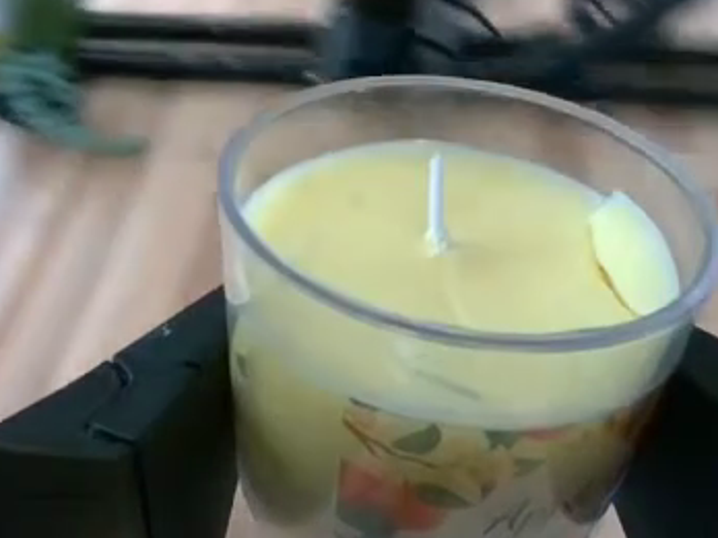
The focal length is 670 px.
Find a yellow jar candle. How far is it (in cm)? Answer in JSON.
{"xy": [452, 367], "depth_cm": 5.8}
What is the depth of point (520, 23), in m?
0.672
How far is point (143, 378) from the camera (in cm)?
7.2
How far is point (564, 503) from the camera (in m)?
0.070
